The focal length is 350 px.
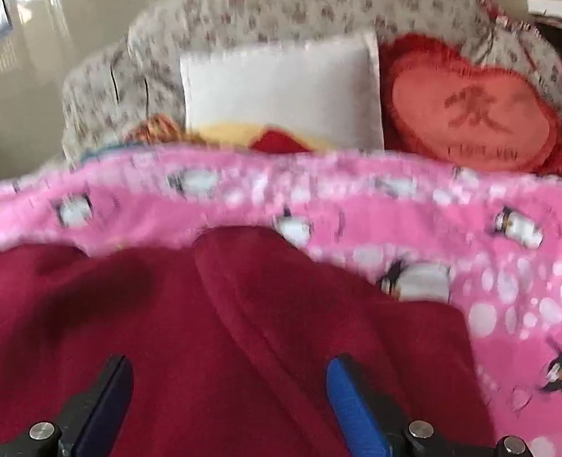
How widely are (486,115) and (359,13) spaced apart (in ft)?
1.099

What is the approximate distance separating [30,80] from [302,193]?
1.316 m

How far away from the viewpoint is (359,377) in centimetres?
9.7

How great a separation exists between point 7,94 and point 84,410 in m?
1.561

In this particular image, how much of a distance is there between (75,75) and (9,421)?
0.914 m

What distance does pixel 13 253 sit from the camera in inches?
6.65

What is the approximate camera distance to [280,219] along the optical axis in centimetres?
27.8

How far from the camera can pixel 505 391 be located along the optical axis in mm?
134

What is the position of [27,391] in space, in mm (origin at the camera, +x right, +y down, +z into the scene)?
(-122, 77, 121)

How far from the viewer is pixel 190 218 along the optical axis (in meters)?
0.288

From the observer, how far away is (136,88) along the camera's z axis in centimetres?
72.8

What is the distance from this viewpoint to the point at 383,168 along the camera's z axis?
364mm

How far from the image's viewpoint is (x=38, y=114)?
108.4 centimetres

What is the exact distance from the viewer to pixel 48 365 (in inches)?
5.10

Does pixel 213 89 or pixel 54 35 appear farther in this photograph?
pixel 54 35

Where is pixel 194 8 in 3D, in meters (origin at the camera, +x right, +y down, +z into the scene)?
(-0.174, -0.521, 0.675)

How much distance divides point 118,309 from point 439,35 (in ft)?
2.654

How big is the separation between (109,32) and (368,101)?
0.876 meters

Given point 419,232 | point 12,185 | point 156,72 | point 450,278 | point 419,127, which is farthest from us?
point 156,72

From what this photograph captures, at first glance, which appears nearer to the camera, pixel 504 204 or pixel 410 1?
pixel 504 204

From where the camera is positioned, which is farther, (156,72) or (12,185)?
(156,72)

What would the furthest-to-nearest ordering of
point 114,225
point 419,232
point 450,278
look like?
point 114,225 → point 419,232 → point 450,278

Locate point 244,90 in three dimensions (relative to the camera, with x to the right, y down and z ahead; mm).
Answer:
(-60, -261, 616)
